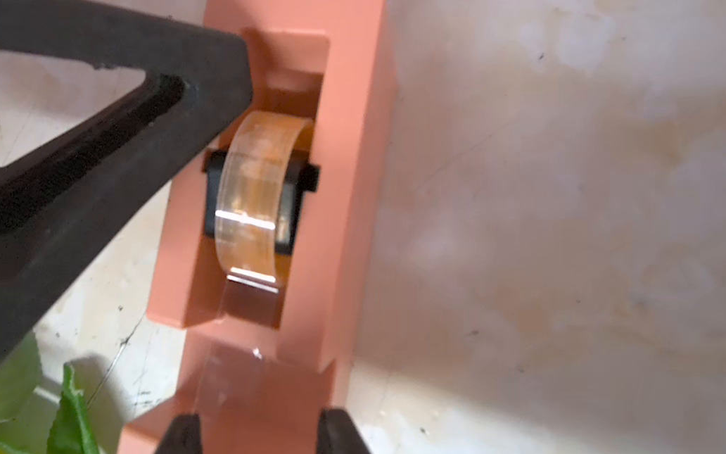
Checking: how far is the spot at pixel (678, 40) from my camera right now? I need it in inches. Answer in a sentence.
Relative to the camera, the spot at pixel (678, 40) sits at a depth of 6.1 in.
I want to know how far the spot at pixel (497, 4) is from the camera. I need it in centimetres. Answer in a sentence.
The distance between the lens and the spot at pixel (497, 4) is 16.1 cm.
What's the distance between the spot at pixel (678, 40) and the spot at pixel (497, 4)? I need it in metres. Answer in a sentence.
The spot at pixel (497, 4) lies at a distance from the spot at pixel (678, 40) of about 0.049 m.
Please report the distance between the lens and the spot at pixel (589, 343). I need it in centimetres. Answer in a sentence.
The camera is separated from the spot at pixel (589, 343) by 15.4 cm.
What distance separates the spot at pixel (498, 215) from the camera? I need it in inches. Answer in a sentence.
The spot at pixel (498, 215) appears at a camera distance of 6.2 in.
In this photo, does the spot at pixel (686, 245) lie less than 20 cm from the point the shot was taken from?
Yes
